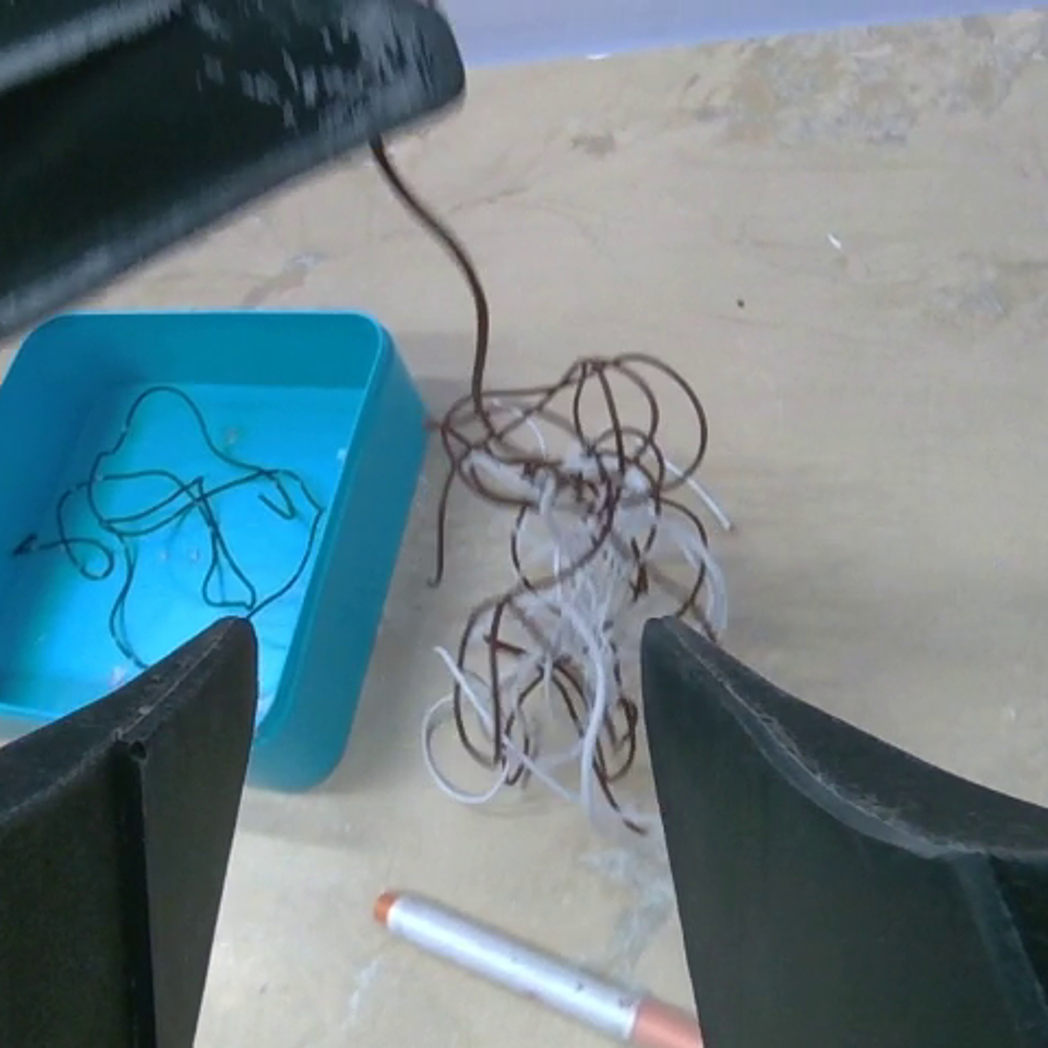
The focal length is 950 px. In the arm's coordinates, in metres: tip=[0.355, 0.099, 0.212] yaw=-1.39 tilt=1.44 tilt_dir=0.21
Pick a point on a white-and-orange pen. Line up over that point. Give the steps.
White-and-orange pen: pixel (505, 961)
Going straight down, the gripper lands at: (615, 883)
Gap right in the image ≈ -0.037 m
Gap up in the image ≈ -0.023 m
Image right, in the arm's axes = (cos(yaw), sin(yaw)) = (cos(-1.39), sin(-1.39)) = (0.180, -0.984)
Image up, in the arm's axes = (-sin(yaw), cos(yaw)) = (0.984, 0.180)
Move = gap right × image right + gap up × image up = -0.037 × (0.180, -0.984) + (-0.023) × (0.984, 0.180) = (-0.029, 0.032) m
New position = tip + move = (0.355, 0.099) + (-0.029, 0.032) = (0.326, 0.131) m
Length of the move = √((-0.029)² + 0.032²) = 0.043 m
Lined up before moving (within 0.02 m)? 0.043 ≥ 0.02, so no
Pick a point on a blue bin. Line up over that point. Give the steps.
Blue bin: pixel (42, 601)
Going straight down, the gripper lands at: (615, 883)
Gap right in the image ≈ -0.246 m
Gap up in the image ≈ 0.133 m
Image right, in the arm's axes = (cos(yaw), sin(yaw)) = (cos(-1.39), sin(-1.39)) = (0.180, -0.984)
Image up, in the arm's axes = (-sin(yaw), cos(yaw)) = (0.984, 0.180)
Move = gap right × image right + gap up × image up = -0.246 × (0.180, -0.984) + 0.133 × (0.984, 0.180) = (0.087, 0.266) m
New position = tip + move = (0.355, 0.099) + (0.087, 0.266) = (0.442, 0.365) m
Length of the move = √(0.087² + 0.266²) = 0.280 m
Lined up before moving (within 0.02 m)? 0.280 ≥ 0.02, so no
